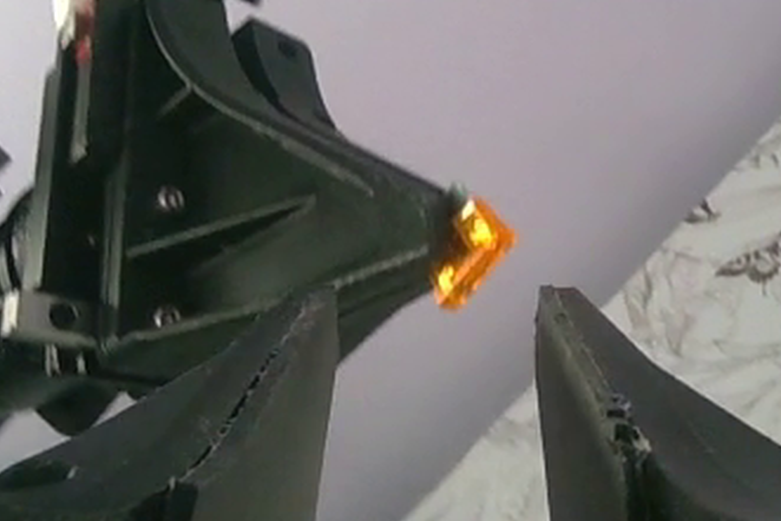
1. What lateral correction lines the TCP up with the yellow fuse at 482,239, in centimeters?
Right by 1.2 cm.
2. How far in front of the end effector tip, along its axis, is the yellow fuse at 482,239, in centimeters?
1.9 cm.
